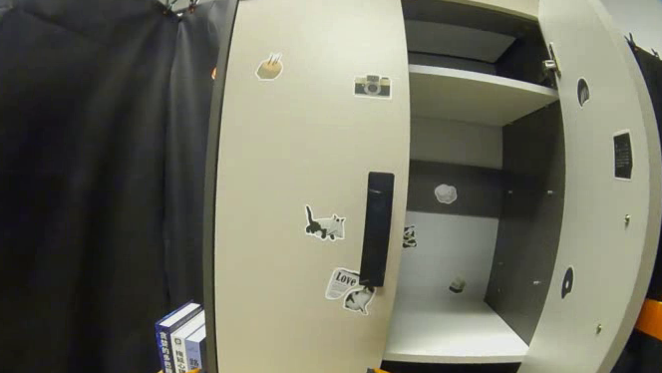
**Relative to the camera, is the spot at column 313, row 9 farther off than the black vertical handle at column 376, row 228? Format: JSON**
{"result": true}

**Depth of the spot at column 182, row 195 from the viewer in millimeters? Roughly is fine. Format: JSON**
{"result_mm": 940}

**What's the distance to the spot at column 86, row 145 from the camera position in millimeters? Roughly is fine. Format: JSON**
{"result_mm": 611}

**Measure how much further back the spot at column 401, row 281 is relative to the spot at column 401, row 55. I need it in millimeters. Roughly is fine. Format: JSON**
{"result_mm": 268}

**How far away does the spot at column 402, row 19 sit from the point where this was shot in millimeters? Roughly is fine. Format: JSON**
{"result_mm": 391}

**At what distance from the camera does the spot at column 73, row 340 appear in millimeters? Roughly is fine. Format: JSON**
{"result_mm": 499}

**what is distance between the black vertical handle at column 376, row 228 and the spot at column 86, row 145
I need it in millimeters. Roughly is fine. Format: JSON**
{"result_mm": 719}

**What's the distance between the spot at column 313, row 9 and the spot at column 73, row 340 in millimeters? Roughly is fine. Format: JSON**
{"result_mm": 944}

